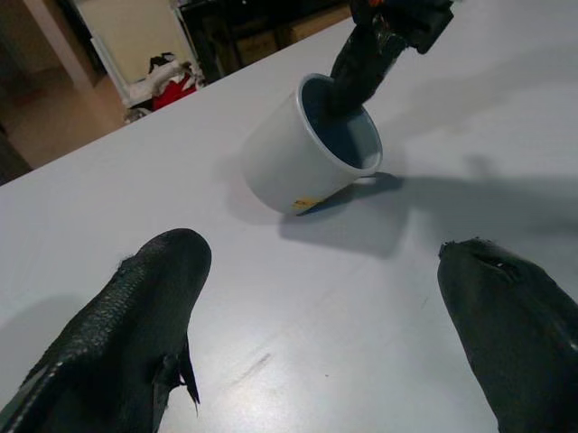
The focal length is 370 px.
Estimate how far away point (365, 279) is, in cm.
24.1
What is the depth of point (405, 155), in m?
0.332
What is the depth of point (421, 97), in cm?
40.2
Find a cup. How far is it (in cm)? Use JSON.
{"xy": [303, 153], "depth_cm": 24.0}
